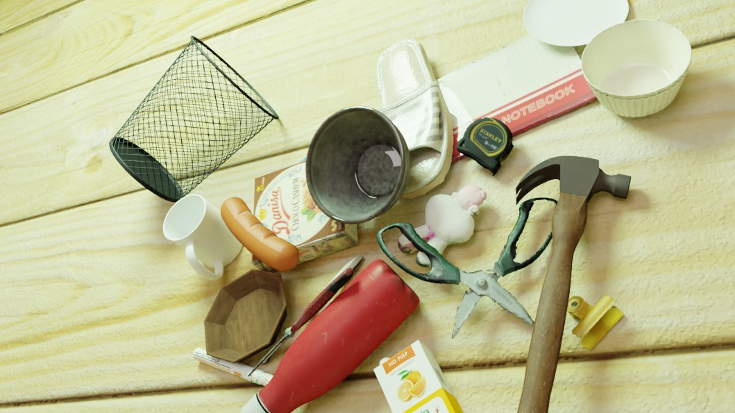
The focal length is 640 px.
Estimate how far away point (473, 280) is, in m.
0.705
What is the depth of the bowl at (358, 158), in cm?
80.4
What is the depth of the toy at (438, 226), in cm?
76.4
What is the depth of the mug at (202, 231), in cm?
90.1
